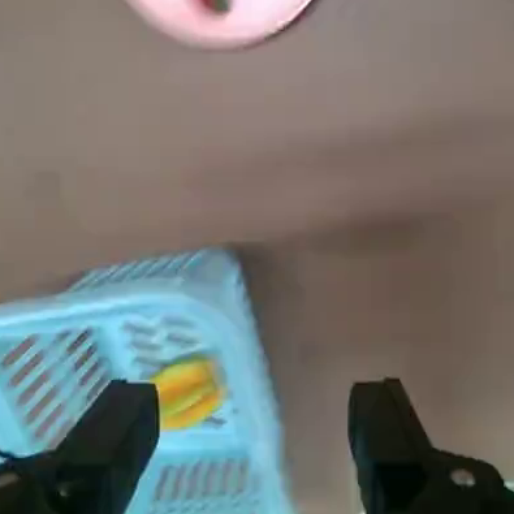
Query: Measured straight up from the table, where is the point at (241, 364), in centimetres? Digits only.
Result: 18.1
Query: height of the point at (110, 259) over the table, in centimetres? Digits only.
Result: 0.0
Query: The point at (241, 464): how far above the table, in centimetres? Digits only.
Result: 3.3
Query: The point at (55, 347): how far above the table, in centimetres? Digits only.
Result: 8.0
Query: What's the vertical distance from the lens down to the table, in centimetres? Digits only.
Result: 48.3
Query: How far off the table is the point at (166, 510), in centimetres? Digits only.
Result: 8.5
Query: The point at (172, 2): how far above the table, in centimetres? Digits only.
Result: 1.6
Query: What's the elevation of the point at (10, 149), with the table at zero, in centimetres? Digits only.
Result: 0.0
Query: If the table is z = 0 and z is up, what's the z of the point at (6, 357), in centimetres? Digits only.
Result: 13.6
